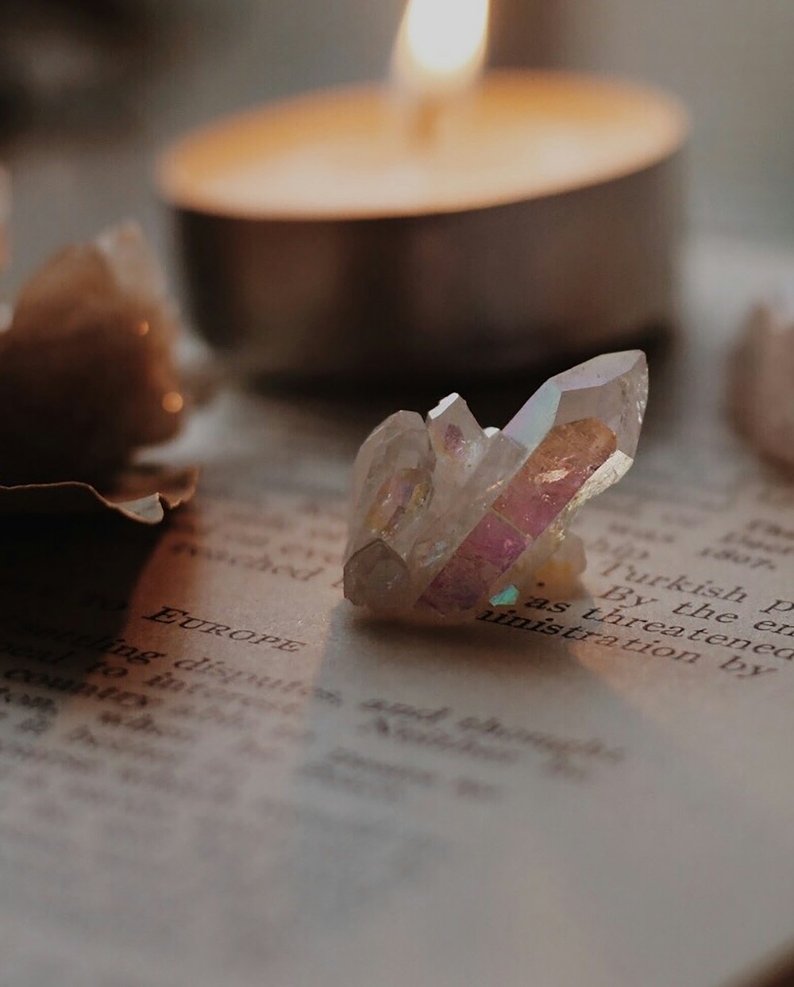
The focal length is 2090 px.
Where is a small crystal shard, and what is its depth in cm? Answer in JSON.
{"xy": [489, 493], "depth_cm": 12.7}
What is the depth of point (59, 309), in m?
0.144
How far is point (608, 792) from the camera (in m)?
0.114
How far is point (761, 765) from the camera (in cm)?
11.5
